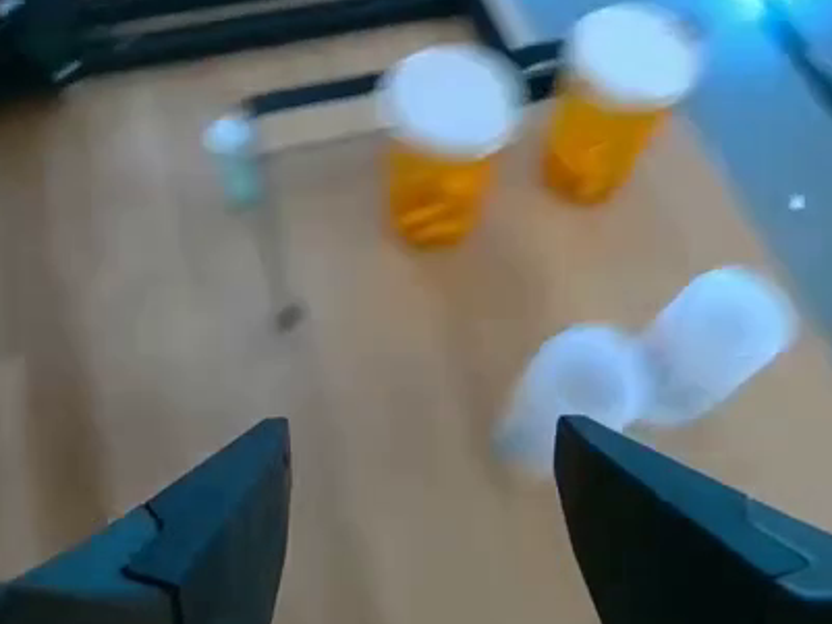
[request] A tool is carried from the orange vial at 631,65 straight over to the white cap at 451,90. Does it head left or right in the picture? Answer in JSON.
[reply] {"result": "left"}
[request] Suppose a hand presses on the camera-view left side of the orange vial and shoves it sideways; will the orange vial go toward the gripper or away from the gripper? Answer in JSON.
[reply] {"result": "away from the gripper"}
